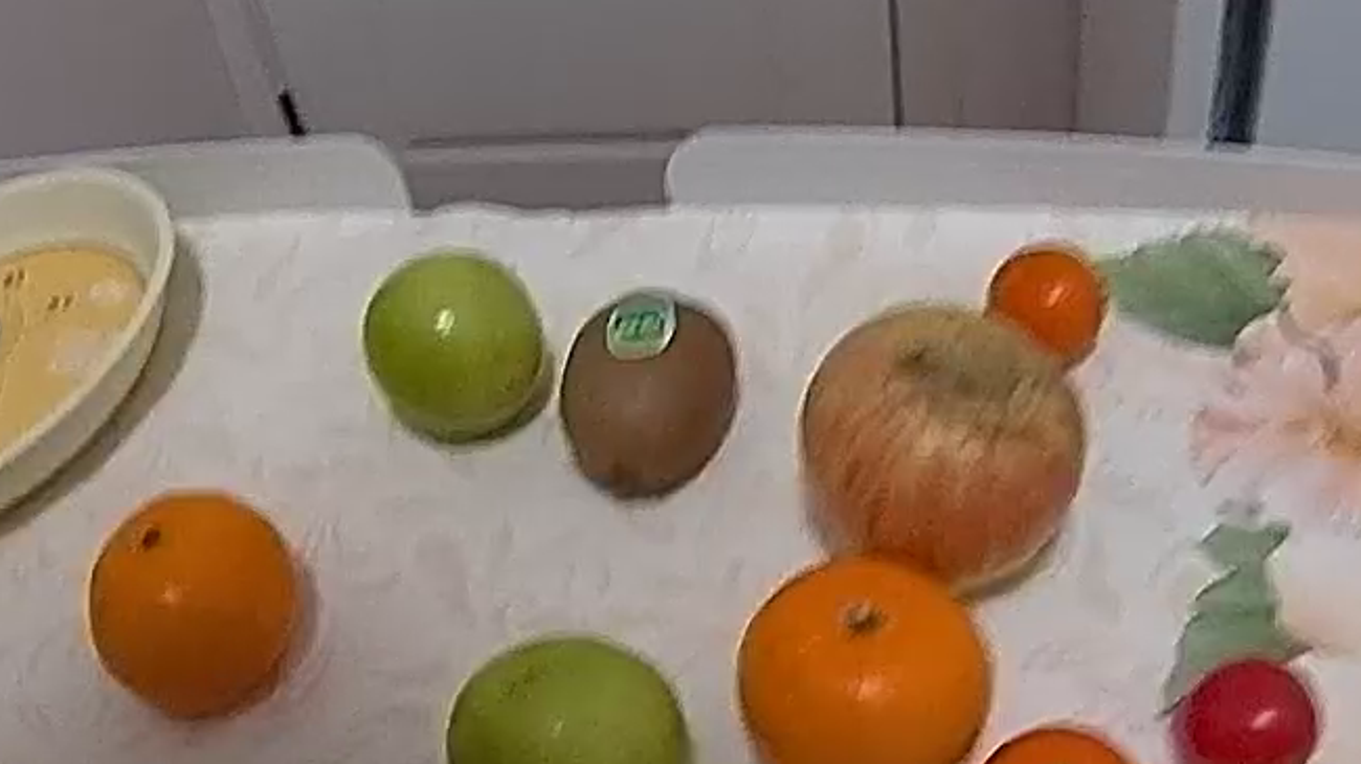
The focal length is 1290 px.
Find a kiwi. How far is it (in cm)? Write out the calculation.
Position in the image: (645, 390)
Endpoints: (646, 291), (646, 497)
Size in the image = 497 − 291 = 206 px
True size ≈ 5.9 cm
Distance = focal length × true size ÷ size in the image = 1290 × 5.9 ÷ 206 = 36.9 cm
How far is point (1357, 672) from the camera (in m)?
0.30
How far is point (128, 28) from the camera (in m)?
1.21
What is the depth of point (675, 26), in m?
1.34
